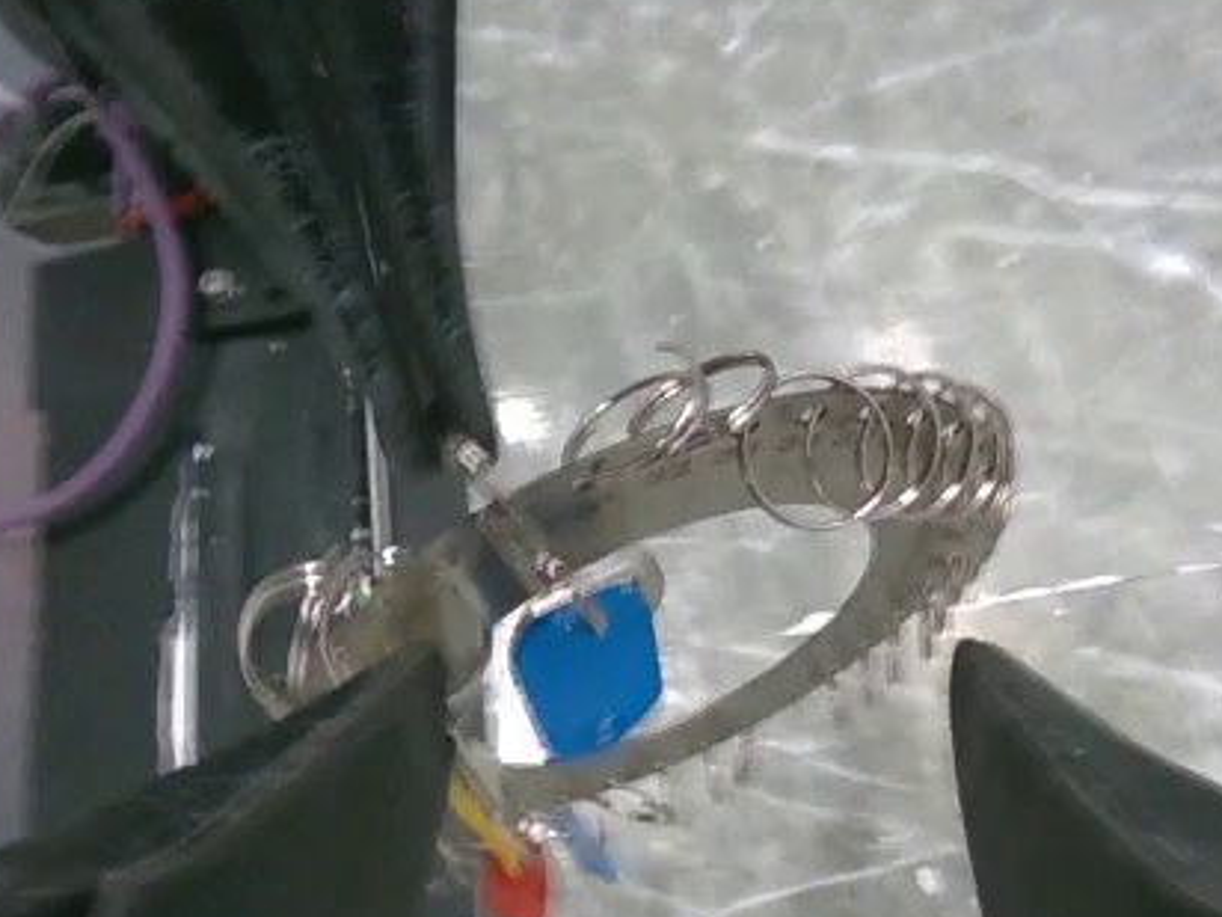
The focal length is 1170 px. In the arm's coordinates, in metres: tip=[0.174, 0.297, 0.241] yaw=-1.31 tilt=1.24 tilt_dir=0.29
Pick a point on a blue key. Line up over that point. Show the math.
Blue key: at (582, 672)
Spot straight below the gripper: (792, 842)
Error right in the picture: about -0.017 m
Error up in the picture: about 0.001 m
Picture right, in the arm's axes = (cos(yaw), sin(yaw)) = (cos(-1.31), sin(-1.31)) = (0.258, -0.966)
Picture up, in the arm's axes = (-sin(yaw), cos(yaw)) = (0.966, 0.258)
Move = error right * picture right + error up * picture up = -0.017 * (0.258, -0.966) + 0.001 * (0.966, 0.258) = (-0.003, 0.017) m
Goal = tip + move = (0.174, 0.297) + (-0.003, 0.017) = (0.171, 0.314) m
Distance to move = sqrt((-0.003)^2 + 0.017^2) = 0.017 m
Lined up before moving (within 0.02 m)? 0.017 < 0.02, so yes
